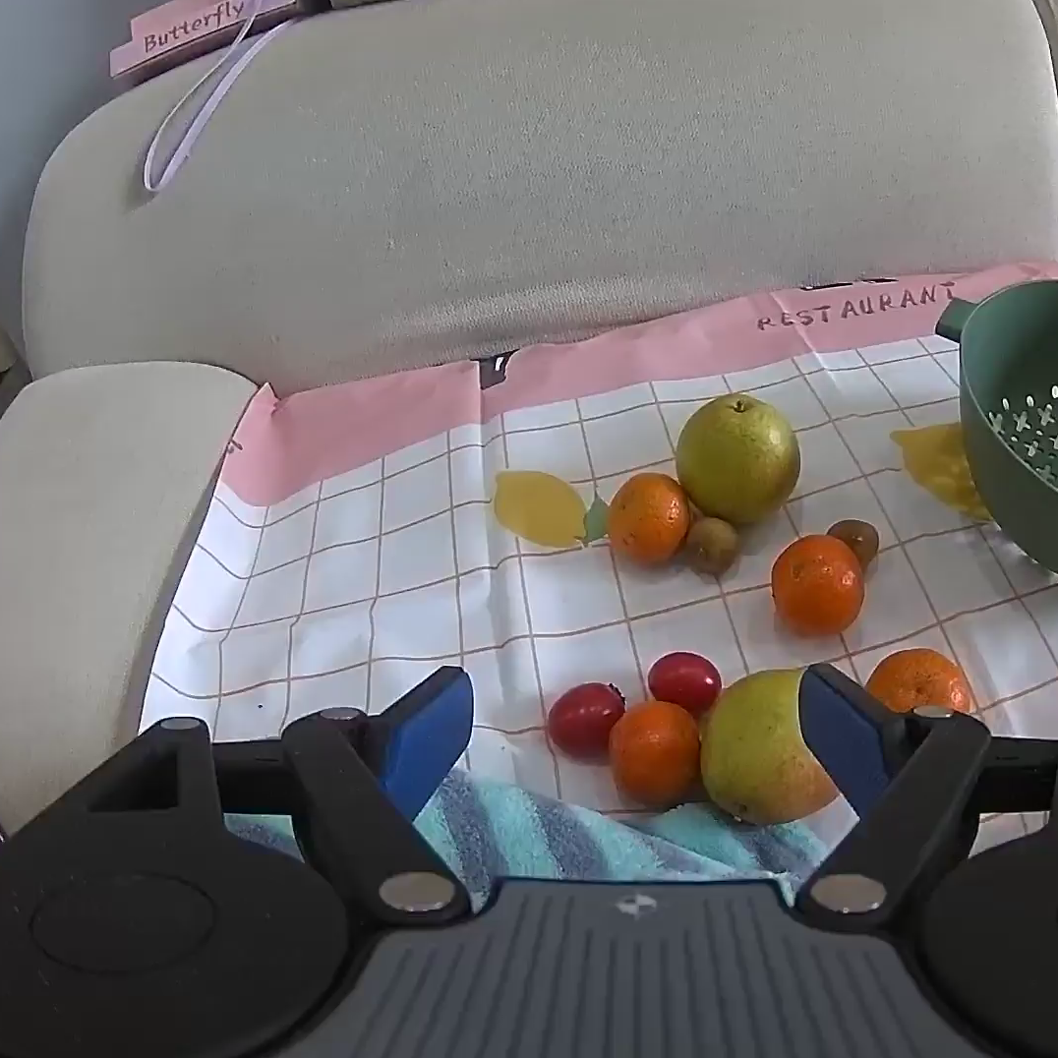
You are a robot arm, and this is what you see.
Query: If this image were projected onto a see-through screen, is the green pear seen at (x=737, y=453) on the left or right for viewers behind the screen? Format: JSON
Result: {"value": "left"}
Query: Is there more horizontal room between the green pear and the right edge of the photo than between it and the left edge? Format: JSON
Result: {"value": "no"}
